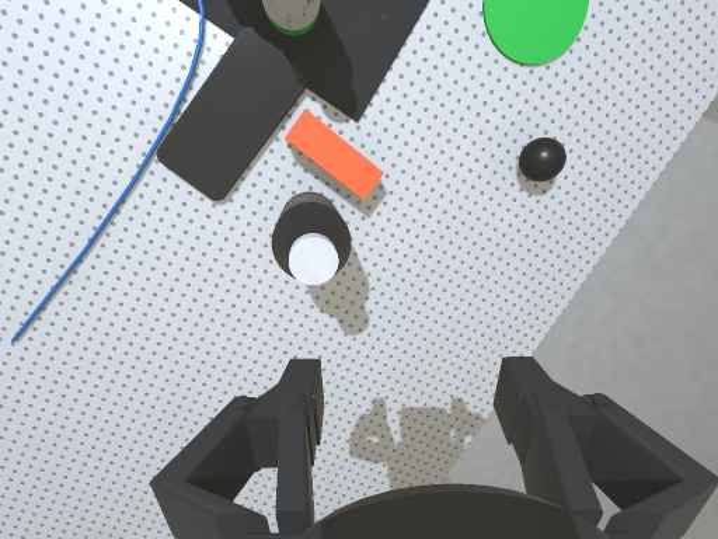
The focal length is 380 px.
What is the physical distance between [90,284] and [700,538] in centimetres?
287.2

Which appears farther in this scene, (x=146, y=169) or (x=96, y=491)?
(x=96, y=491)

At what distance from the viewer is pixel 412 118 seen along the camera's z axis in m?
0.375

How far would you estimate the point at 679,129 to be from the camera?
0.415m

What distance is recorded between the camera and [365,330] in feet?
1.408

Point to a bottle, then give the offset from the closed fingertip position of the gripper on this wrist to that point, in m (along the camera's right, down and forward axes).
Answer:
(310, 249), offset (-0.047, -0.053, 0.090)

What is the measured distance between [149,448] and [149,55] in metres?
0.402

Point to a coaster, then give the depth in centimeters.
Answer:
[533, 27], 36.3 centimeters

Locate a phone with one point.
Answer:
(232, 115)

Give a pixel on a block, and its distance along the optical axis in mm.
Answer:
[334, 155], 338 mm

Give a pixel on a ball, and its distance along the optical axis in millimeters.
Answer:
[542, 159], 362 millimeters

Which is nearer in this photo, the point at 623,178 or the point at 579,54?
the point at 579,54

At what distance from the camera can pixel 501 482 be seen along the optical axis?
5.458 ft

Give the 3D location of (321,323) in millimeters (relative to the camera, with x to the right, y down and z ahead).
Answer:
(-41, 59, 420)

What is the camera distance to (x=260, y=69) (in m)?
0.336

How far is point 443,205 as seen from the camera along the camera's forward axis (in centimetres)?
40.3

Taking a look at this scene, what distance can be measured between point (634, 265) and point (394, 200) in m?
1.470

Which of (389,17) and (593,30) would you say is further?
(593,30)

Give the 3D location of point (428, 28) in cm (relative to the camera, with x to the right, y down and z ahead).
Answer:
(6.4, -22.2, 35.5)

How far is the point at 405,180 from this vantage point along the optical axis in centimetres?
39.0

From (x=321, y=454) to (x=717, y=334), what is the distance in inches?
75.47

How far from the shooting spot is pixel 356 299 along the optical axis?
0.418 m
